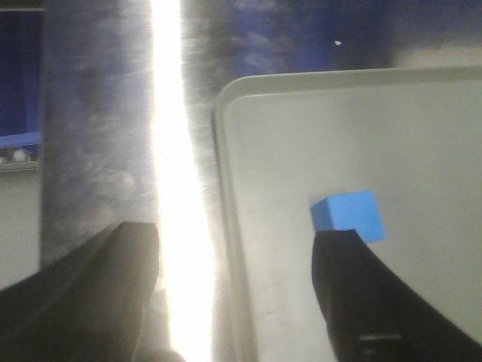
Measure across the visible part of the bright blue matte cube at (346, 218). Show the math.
True size ≈ 4.6 cm
Edge pixels: (314, 224), (378, 214)
Size in pixels = sqrt((378 - 314)^2 + (224 - 214)^2) = 65 px
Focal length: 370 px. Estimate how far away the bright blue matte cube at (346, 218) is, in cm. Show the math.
Depth = focal length * true size / size in pixels = 370 * 4.6 / 65 = 26.2 cm
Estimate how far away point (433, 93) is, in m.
0.339
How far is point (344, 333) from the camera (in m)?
0.082
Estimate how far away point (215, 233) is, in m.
0.277
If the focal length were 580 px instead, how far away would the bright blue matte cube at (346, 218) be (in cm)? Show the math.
Depth = focal length * true size / size in pixels = 580 * 4.6 / 65 = 41.0 cm
